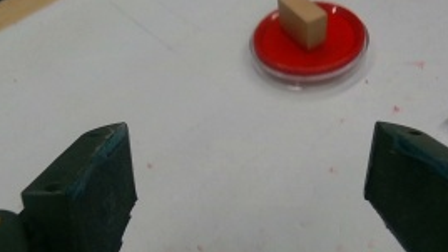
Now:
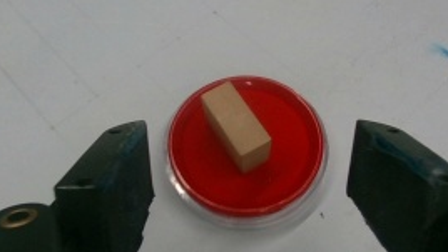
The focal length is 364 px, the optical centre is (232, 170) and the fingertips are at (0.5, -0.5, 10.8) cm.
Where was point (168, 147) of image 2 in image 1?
[252, 42]
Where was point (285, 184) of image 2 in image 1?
[338, 55]
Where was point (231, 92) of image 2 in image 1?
out of view
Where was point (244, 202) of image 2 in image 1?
[307, 65]
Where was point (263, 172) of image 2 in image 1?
[321, 50]
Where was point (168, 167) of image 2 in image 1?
[251, 53]
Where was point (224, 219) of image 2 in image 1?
[293, 78]
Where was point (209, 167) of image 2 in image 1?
[281, 50]
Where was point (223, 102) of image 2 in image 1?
out of view
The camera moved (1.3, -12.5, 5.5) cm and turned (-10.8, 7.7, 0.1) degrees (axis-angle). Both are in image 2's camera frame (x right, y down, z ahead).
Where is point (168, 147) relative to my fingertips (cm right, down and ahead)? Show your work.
In image 1: (252, 42)
Lens distortion: small
Corrected for the turn = (252, 42) rotated by (10.8, -7.7, -0.1) degrees = (202, -42)
Disparity in y = -42 − 147 = -189 px
Pixels from centre = -42 − 170 = -212 px
Depth = (focal length × move down − pixels from centre × move ahead) / disparity = (364 × (-12.5) − (-212) × 5.5) / (-189) = (-4550 − (-1166)) / (-189) = -3384 / (-189) = 17.9 cm
Right of the camera = (x − centre x) × depth / focal length = (168 − 232) × 17.9 / 364 = -3.1 cm
Down from the camera = (y − centre y) × depth / focal length = (147 − 170) × 17.9 / 364 = -1.1 cm
From the fingertips = (right, down, depth) − fingertips = (-3.1, -1.1, 17.9) − (0.5, -0.5, 10.8) = (-3.6, -0.6, 7.1) cm
If I closed now, would that point be between the fingertips? no
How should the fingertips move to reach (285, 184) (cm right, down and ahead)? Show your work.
In image 1: (338, 55)
Lens distortion: small
Corrected for the turn = (338, 55) rotated by (10.8, -7.7, -0.1) degrees = (293, -21)
Disparity in y = -21 − 184 = -205 px
Pixels from centre = -21 − 170 = -191 px
Depth = (focal length × move down − pixels from centre × move ahead) / disparity = (364 × (-12.5) − (-191) × 5.5) / (-205) = (-4550 − (-1050.5)) / (-205) = -3499.5 / (-205) = 17.1 cm
Right of the camera = (x − centre x) × depth / focal length = (285 − 232) × 17.1 / 364 = 2.5 cm
Down from the camera = (y − centre y) × depth / focal length = (184 − 170) × 17.1 / 364 = 0.7 cm
From the fingertips = (right, down, depth) − fingertips = (2.5, 0.7, 17.1) − (0.5, -0.5, 10.8) = (2.0, 1.2, 6.3) cm
If I closed now, would that point be between the fingertips? no
